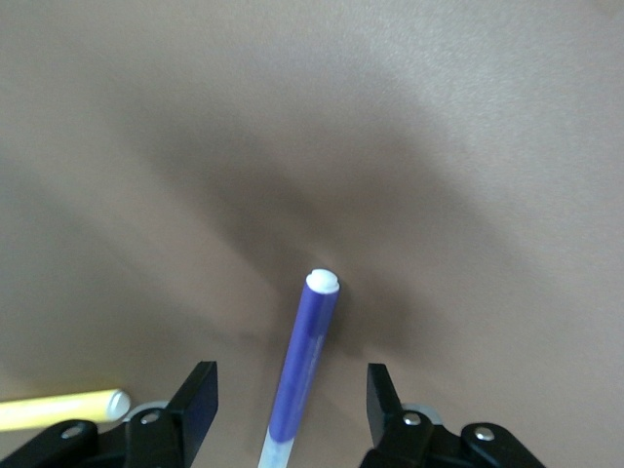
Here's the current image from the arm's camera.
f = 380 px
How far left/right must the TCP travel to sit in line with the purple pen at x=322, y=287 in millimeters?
13 millimetres to the right
